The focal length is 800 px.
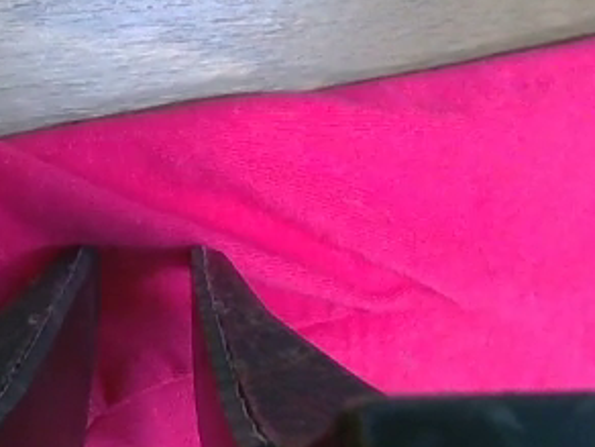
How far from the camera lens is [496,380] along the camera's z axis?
0.754 ft

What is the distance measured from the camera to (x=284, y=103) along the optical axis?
0.548ft

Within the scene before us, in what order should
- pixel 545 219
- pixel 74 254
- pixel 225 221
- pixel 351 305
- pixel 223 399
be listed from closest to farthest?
pixel 223 399, pixel 74 254, pixel 225 221, pixel 351 305, pixel 545 219

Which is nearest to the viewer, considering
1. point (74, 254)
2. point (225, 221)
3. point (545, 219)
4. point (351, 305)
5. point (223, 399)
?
point (223, 399)

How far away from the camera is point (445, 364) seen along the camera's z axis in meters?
0.22

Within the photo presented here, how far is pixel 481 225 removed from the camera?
21.4cm

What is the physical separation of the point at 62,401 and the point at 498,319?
144mm

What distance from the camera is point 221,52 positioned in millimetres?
159

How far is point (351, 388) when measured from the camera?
0.280ft

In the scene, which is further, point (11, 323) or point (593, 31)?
point (593, 31)

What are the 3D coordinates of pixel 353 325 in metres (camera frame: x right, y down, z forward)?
(0.012, 0.024, 0.194)

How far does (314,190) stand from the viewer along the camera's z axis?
174 mm

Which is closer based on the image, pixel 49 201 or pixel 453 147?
pixel 49 201

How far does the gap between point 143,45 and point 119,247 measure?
3.9cm

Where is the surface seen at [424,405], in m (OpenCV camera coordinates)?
(0.005, 0.008, 0.037)

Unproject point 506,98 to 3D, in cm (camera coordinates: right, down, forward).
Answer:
(5.1, -3.1, 20.6)

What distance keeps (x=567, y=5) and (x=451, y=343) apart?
94 mm

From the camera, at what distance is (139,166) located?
0.15 metres

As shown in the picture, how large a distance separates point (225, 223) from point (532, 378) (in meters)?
0.12

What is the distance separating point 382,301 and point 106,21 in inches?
3.70

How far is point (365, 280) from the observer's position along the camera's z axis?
0.626 ft

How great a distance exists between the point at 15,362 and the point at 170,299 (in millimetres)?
69

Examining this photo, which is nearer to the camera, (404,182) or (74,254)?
(74,254)
